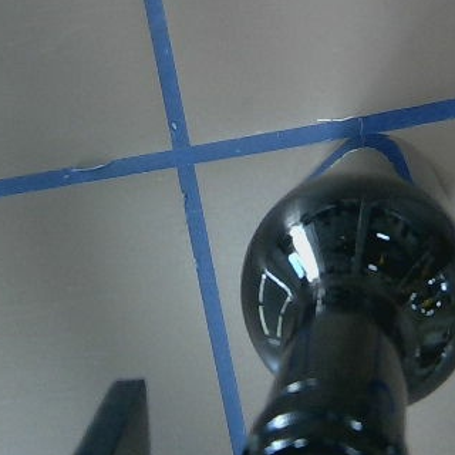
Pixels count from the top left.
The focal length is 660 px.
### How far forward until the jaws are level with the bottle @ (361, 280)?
The bottle @ (361, 280) lies ahead of the gripper tips, along the gripper axis, by 10 millimeters.

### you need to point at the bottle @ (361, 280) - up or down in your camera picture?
For pointing at the bottle @ (361, 280), the required shift in the wrist image is up.

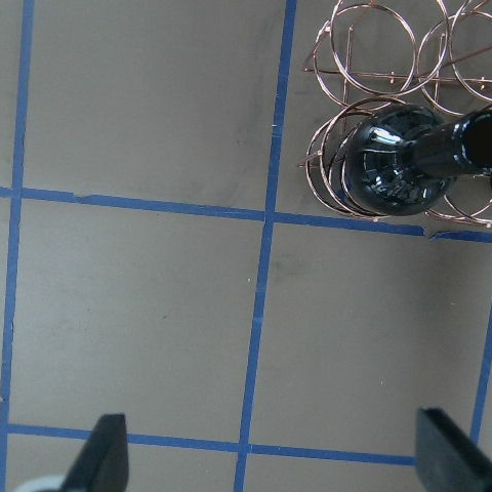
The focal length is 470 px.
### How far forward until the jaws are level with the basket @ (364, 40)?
The basket @ (364, 40) lies ahead of the gripper tips, along the gripper axis, by 307 millimeters.

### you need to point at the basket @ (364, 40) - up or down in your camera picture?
For pointing at the basket @ (364, 40), the required shift in the wrist image is up.

